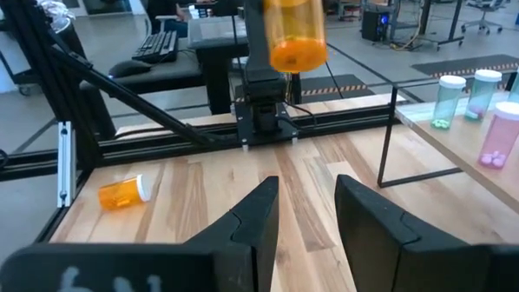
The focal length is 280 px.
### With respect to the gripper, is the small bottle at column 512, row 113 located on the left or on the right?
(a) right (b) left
a

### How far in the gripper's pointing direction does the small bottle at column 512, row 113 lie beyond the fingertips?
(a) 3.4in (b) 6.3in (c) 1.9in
b

